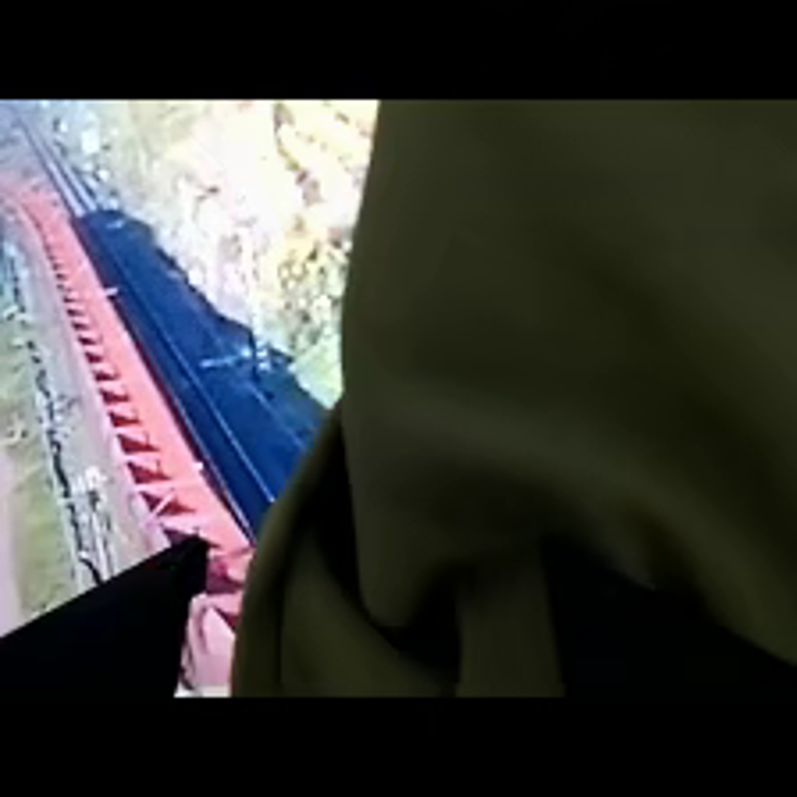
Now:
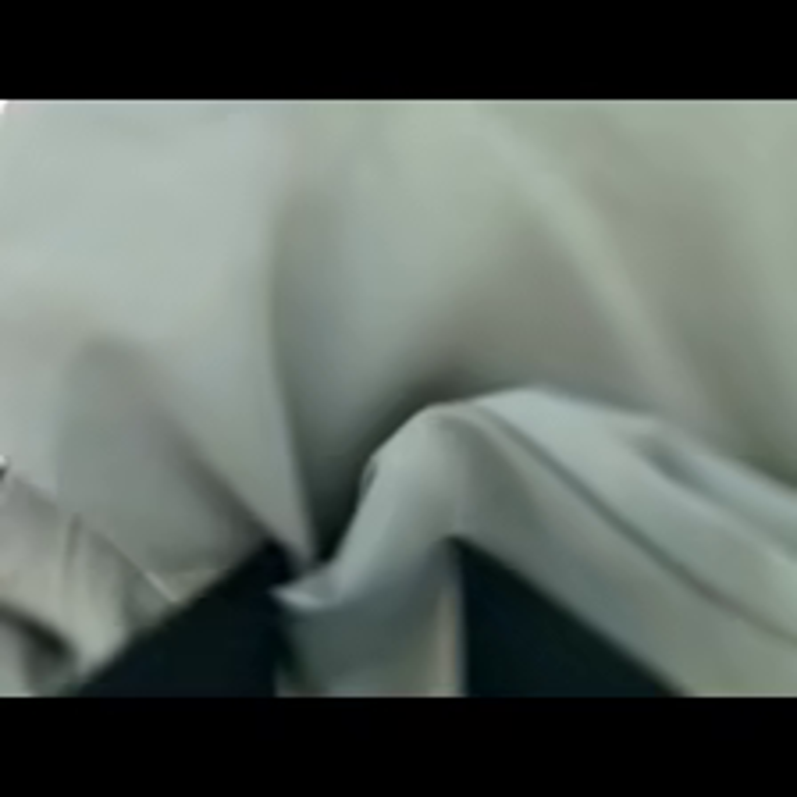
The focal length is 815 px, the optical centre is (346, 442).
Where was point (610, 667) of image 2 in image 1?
on the gripper
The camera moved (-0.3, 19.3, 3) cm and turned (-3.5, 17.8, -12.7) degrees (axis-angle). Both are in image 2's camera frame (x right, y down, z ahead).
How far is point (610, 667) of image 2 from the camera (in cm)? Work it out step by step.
Same point in image 1: it moves with the camera, so can't triangulate
Estimated depth ~ 14.5 cm
